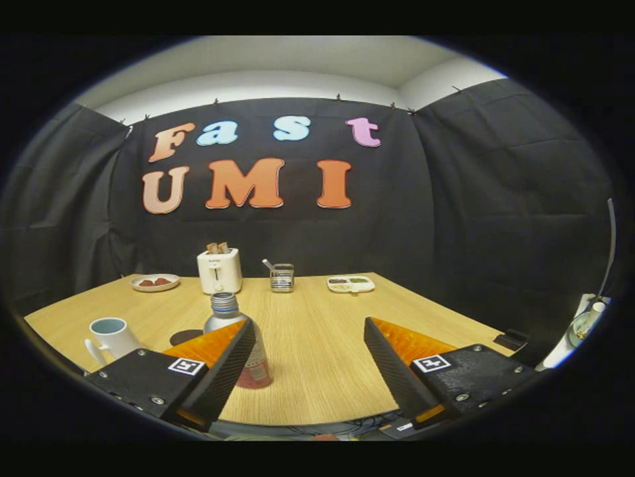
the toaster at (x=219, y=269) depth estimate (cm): 65.6
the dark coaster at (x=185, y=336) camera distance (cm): 34.4
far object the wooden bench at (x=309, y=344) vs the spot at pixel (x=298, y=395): wooden bench at (x=309, y=344)
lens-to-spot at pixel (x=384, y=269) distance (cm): 98.8
